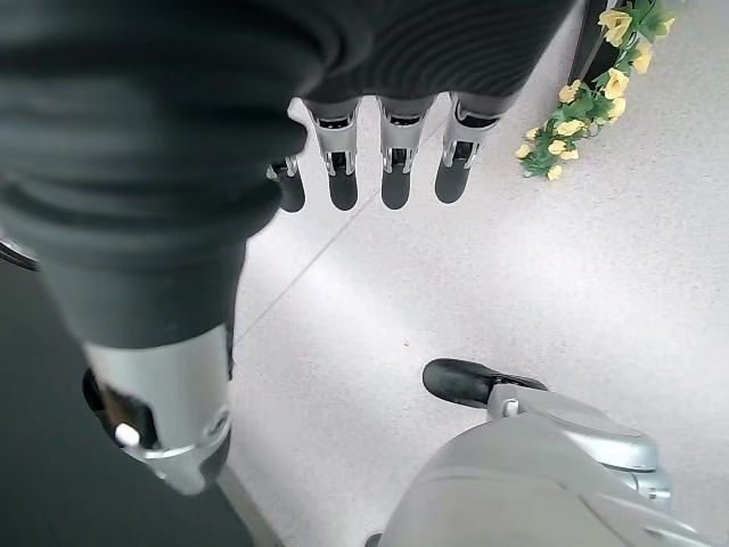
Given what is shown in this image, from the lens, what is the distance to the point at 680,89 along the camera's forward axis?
0.563 meters

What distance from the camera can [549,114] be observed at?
0.606m

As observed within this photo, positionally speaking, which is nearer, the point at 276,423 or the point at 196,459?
the point at 196,459

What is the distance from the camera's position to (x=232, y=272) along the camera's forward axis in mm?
66

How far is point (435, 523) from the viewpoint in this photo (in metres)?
0.125

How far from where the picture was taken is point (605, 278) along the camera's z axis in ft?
1.792

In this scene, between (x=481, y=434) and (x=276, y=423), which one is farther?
(x=276, y=423)

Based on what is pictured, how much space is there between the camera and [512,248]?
1.926 ft

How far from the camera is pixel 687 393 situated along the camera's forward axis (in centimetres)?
49.7

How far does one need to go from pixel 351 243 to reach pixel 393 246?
78 millimetres

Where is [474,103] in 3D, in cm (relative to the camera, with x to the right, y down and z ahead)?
(3.7, -5.6, 10.7)

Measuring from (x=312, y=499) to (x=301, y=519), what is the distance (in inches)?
1.49

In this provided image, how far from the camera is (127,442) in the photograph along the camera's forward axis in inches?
2.89

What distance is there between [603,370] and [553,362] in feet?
0.215

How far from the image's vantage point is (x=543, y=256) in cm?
57.3

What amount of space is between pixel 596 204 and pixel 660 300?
0.549 ft

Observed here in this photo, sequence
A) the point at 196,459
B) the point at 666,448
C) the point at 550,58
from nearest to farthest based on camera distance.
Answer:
the point at 196,459 → the point at 666,448 → the point at 550,58

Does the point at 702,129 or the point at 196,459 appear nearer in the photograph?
the point at 196,459

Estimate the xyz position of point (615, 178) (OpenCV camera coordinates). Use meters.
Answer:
(0.417, -0.176, 0.566)

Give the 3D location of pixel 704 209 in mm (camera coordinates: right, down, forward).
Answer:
(525, -120, 529)

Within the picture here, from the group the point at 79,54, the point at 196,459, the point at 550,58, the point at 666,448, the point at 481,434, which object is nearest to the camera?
the point at 79,54

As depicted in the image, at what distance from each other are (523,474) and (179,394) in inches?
5.90
